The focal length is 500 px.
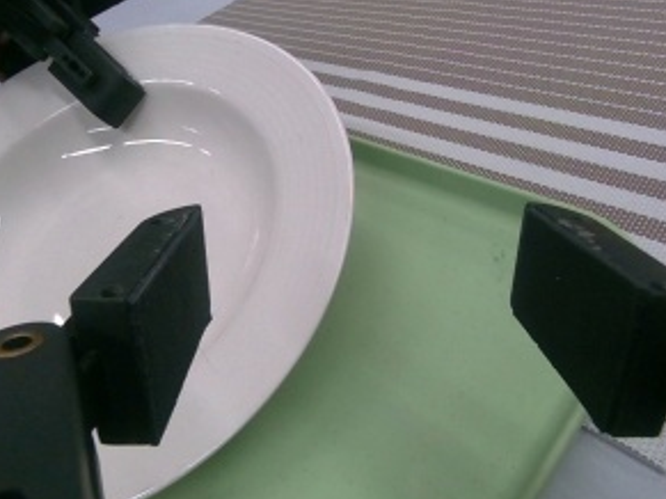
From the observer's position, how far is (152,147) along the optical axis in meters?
0.24

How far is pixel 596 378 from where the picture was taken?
7.8 centimetres

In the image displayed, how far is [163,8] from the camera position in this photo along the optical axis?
51.8 cm

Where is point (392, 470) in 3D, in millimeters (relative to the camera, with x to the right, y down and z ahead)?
(18, 65, 147)

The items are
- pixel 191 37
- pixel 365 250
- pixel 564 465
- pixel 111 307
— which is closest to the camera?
pixel 111 307

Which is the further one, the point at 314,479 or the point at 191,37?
the point at 191,37

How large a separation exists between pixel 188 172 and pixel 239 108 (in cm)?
3.9

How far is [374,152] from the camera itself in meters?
0.24

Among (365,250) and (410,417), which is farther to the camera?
(365,250)

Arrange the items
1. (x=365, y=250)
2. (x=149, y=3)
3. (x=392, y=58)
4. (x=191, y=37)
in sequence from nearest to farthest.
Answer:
(x=365, y=250)
(x=191, y=37)
(x=392, y=58)
(x=149, y=3)

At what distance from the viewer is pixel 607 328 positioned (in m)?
0.07

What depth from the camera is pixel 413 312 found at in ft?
0.60

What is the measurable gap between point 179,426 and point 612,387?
0.11 meters

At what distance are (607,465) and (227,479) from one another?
11.2 cm

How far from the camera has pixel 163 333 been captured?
3.15 inches

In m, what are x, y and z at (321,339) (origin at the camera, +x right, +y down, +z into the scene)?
(-0.004, 0.034, 0.185)

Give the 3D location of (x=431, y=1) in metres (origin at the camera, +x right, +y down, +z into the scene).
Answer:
(0.075, -0.191, 0.381)

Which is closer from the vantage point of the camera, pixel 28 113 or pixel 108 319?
pixel 108 319

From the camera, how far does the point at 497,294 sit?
182 mm

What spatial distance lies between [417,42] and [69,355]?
0.33 metres

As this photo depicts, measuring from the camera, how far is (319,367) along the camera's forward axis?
17.8 centimetres

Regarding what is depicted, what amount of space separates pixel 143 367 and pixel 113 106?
18.7 cm

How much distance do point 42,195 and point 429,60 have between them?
0.777ft
